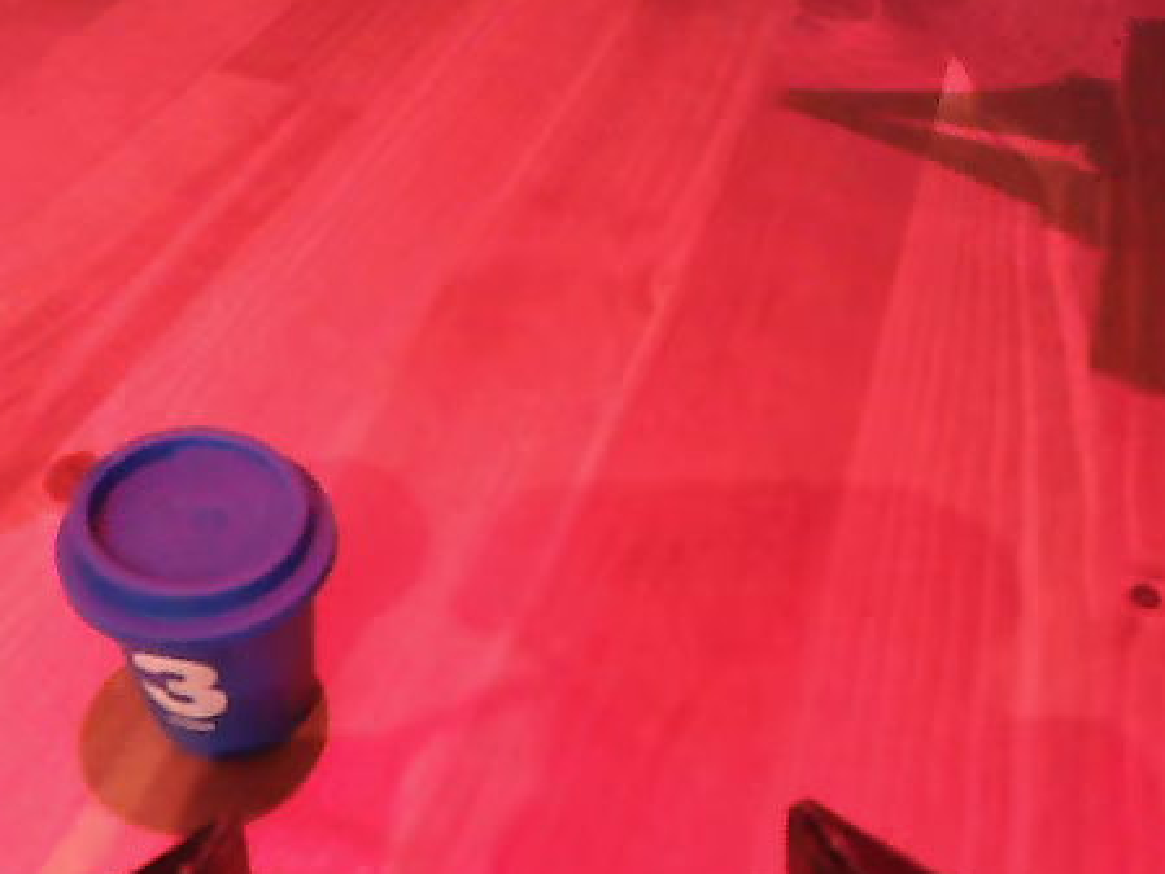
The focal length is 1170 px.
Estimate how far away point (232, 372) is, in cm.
23.9
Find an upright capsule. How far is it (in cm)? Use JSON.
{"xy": [201, 584], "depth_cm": 14.5}
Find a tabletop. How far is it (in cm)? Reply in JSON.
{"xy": [665, 343], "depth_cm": 24.8}
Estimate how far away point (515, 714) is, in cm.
18.3
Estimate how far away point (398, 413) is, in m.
0.23
